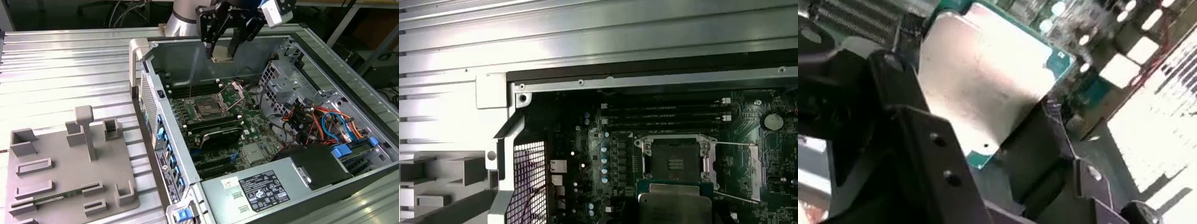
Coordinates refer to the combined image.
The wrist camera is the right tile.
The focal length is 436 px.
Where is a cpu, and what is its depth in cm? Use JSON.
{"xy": [982, 77], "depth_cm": 14.7}
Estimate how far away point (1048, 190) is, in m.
0.132
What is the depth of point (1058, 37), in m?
0.319
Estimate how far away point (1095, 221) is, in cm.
10.1
